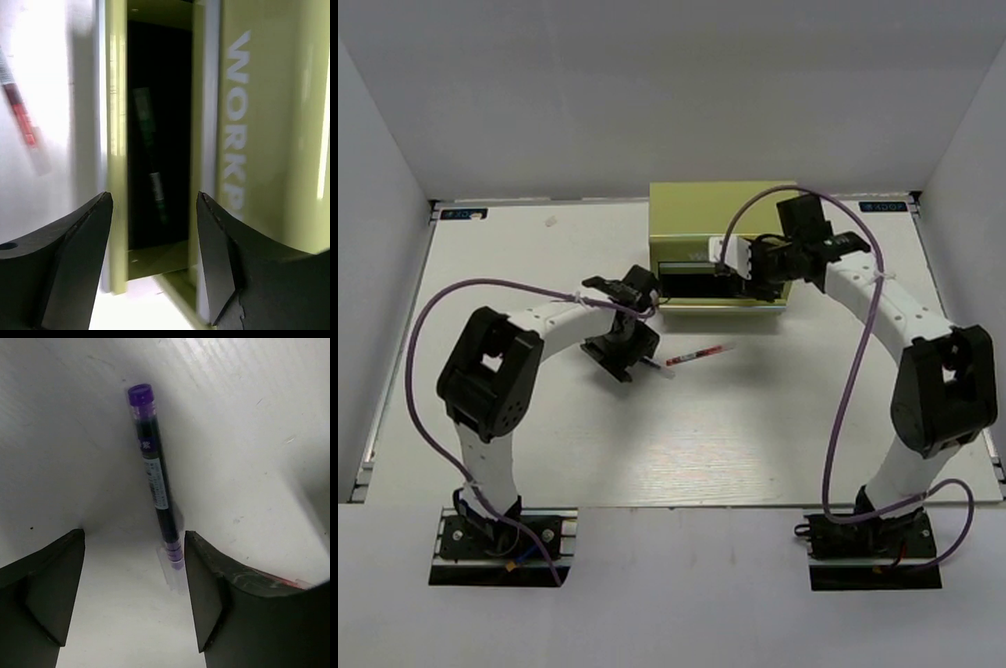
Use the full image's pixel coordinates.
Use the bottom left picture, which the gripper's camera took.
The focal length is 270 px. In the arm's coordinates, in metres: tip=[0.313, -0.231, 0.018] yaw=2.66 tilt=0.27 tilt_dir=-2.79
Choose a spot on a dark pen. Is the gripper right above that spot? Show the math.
Dark pen: pixel (154, 475)
Spot straight below the gripper: (131, 528)
Error right in the image ~ 0.011 m
Error up in the image ~ 0.040 m
Image right, in the arm's axes = (cos(yaw), sin(yaw)) = (cos(2.66), sin(2.66)) = (-0.886, 0.463)
Image up, in the arm's axes = (-sin(yaw), cos(yaw)) = (-0.463, -0.886)
Move = error right * image right + error up * image up = 0.011 * (-0.886, 0.463) + 0.040 * (-0.463, -0.886) = (-0.028, -0.030) m
New position = tip + move = (0.313, -0.231) + (-0.028, -0.030) = (0.285, -0.261) m
Length of the move = sqrt((-0.028)**2 + (-0.030)**2) = 0.041 m
Lined up (within 0.02 m)? 0.041 >= 0.02, so no
